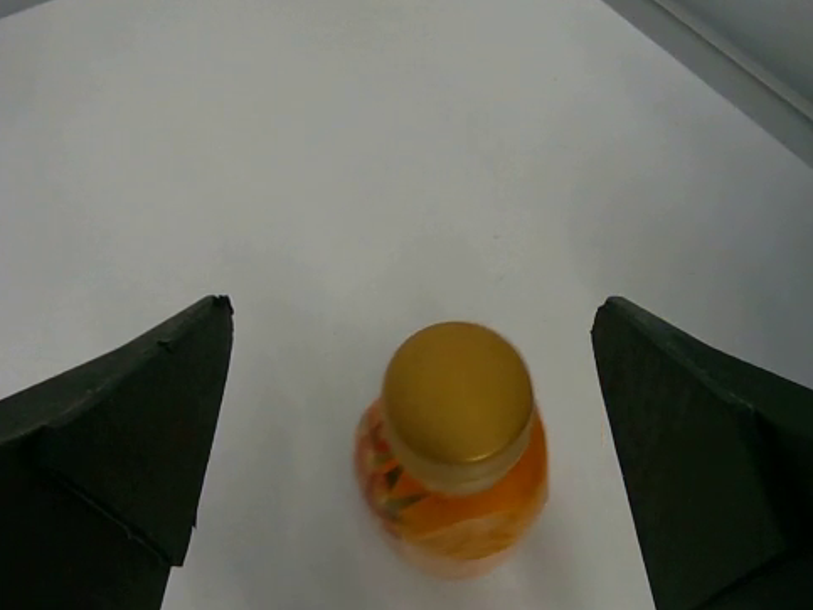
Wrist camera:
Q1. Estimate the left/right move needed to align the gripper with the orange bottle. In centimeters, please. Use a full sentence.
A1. Relative to the jaws, the side-to-side position of the orange bottle is 0.9 cm right.

